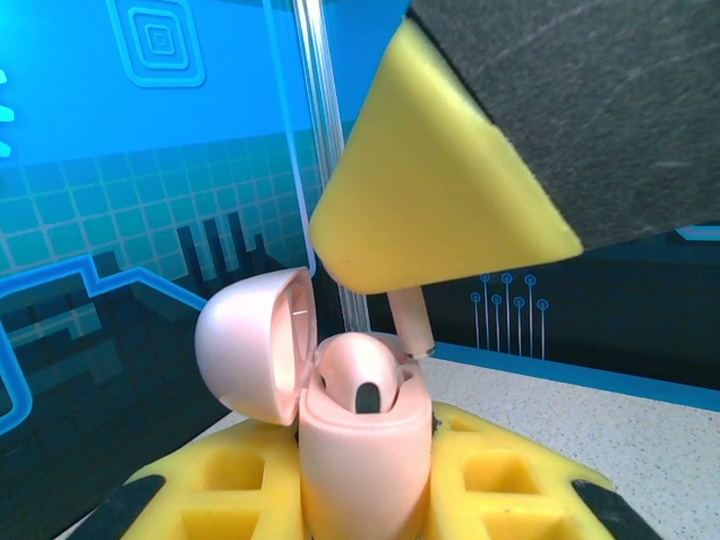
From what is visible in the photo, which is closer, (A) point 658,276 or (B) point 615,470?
(B) point 615,470

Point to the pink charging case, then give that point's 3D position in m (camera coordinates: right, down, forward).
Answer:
(361, 450), at (0.000, 0.023, 0.055)

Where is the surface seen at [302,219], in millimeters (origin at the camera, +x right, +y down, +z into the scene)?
(-103, -91, 791)

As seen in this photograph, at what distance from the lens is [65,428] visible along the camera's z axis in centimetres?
50.0

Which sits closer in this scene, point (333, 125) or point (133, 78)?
point (133, 78)

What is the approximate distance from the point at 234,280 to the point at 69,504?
34.2 cm

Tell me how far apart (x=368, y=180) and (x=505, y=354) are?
0.741 meters

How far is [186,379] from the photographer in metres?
0.623

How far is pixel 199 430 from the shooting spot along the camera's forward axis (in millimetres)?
643

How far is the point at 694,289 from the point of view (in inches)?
22.14

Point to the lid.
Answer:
[253, 342]

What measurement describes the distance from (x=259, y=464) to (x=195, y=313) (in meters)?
0.606

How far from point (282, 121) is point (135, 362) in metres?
0.438

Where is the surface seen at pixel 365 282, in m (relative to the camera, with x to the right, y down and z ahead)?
(0.001, 0.002, 0.072)

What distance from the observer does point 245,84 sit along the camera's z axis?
0.674 meters

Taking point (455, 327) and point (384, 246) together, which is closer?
point (384, 246)

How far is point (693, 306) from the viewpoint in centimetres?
56.8

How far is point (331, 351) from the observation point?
0.212ft

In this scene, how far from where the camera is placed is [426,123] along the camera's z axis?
0.052 metres
